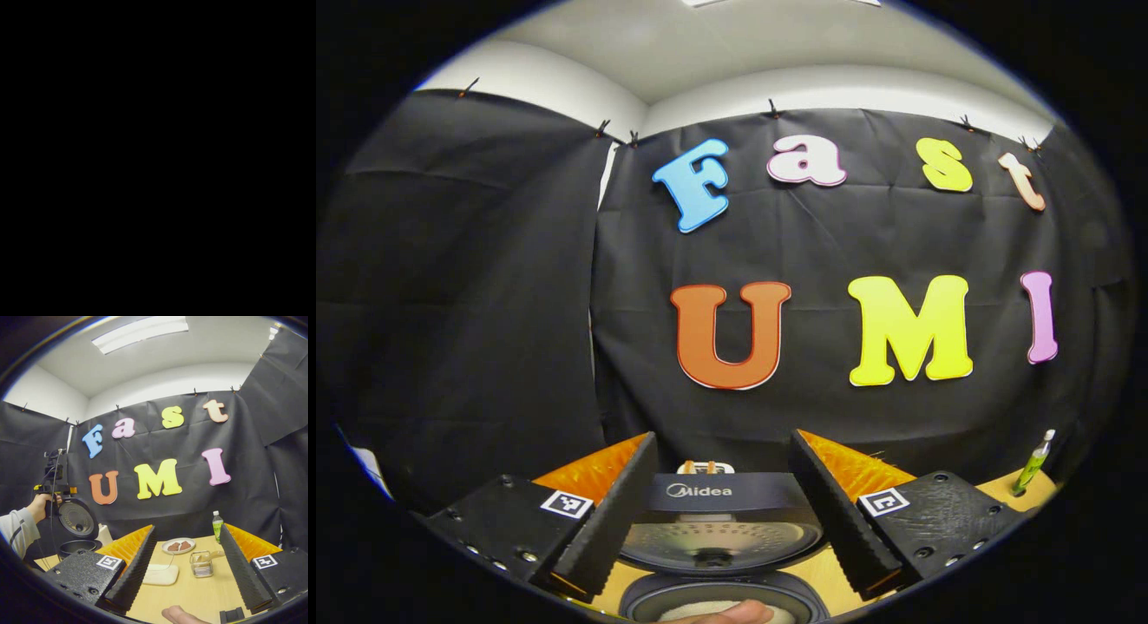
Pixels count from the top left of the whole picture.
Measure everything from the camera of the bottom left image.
- range offset the small plate @ [178, 546] behind the flat white dish @ [161, 574]: 29.1 cm
- depth reading for the point at [184, 563]: 46.9 cm
- line length the small plate @ [178, 546] to the point at [179, 508]: 33.2 cm
- the point at [179, 508] distance to camera: 94.5 cm
